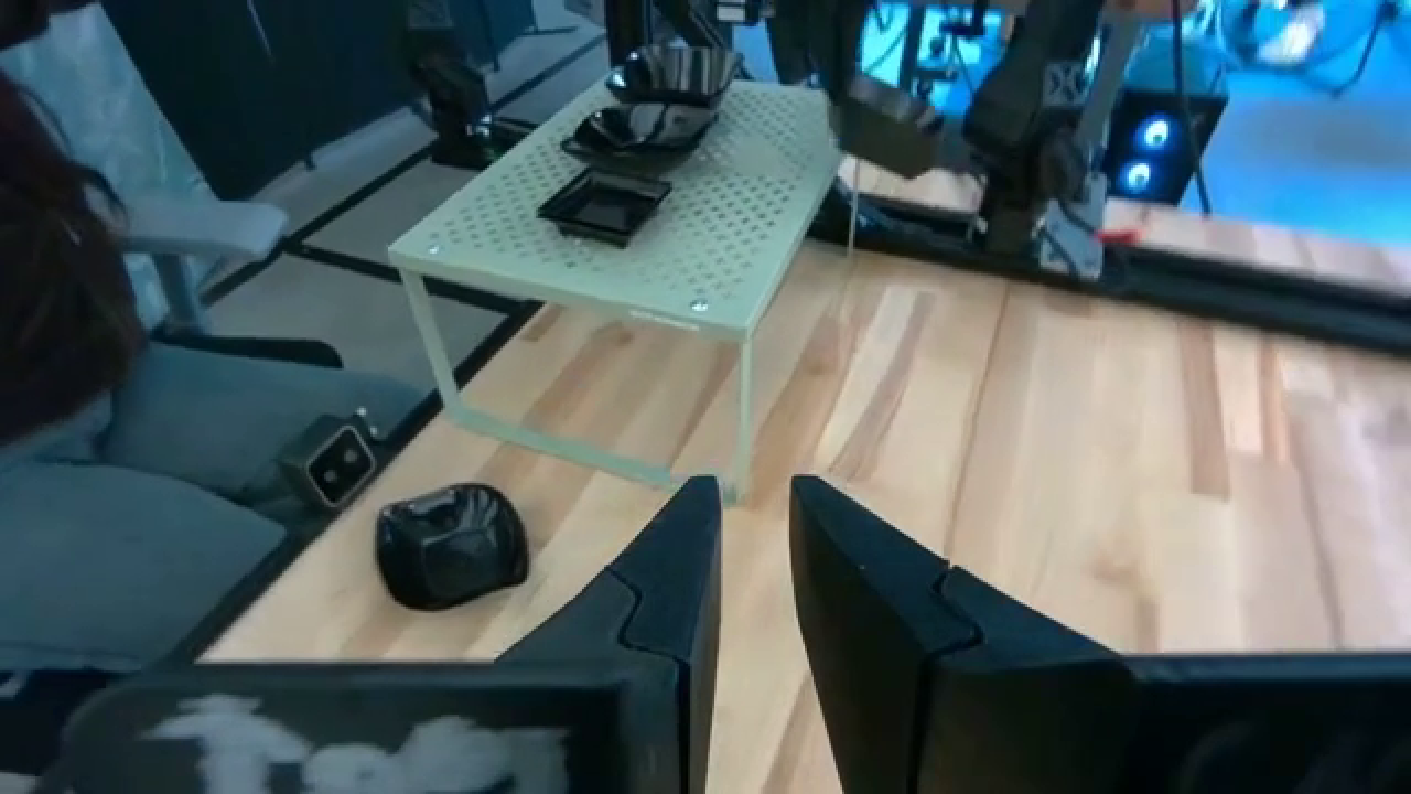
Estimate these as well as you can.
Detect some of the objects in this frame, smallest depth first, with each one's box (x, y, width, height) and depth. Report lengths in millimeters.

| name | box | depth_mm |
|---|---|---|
| light green metal rack | [388, 82, 454, 416] | 415 |
| gray office chair | [0, 196, 423, 578] | 436 |
| black square dish | [538, 168, 134, 79] | 437 |
| black plastic bowl | [606, 46, 137, 64] | 507 |

